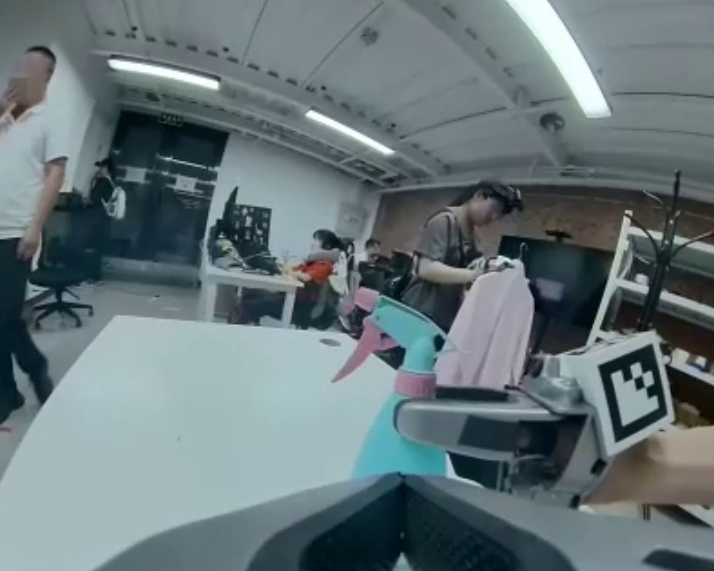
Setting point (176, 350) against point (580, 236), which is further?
point (580, 236)

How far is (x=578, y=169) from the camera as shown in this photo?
8.033 ft

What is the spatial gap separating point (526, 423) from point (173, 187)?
17.591 ft

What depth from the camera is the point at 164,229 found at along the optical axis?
418.8 cm

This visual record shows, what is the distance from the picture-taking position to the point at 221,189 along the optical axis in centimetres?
447.3

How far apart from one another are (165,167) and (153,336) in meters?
4.89

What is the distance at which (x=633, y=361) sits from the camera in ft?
0.38

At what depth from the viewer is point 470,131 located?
3.07 meters

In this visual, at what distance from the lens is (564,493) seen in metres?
0.12

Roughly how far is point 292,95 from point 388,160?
1.95 meters

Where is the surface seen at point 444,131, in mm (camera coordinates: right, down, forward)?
(1061, -2023, 3303)

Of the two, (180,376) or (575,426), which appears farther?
(180,376)

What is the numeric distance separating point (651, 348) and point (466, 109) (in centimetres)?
341.1

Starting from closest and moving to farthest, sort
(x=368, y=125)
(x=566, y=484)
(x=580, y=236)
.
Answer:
(x=566, y=484)
(x=580, y=236)
(x=368, y=125)

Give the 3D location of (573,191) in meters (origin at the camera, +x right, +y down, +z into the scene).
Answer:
(2.400, -1.197, 2.577)

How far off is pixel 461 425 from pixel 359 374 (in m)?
0.43

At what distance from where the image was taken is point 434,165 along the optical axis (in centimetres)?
419.1

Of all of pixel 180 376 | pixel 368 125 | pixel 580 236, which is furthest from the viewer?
pixel 368 125

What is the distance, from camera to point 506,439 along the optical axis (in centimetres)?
13.2

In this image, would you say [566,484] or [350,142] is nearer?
[566,484]

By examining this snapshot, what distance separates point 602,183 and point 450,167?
95.75 inches

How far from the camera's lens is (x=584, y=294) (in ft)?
6.51

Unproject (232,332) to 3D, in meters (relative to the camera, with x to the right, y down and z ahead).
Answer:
(-0.296, 0.103, 0.627)
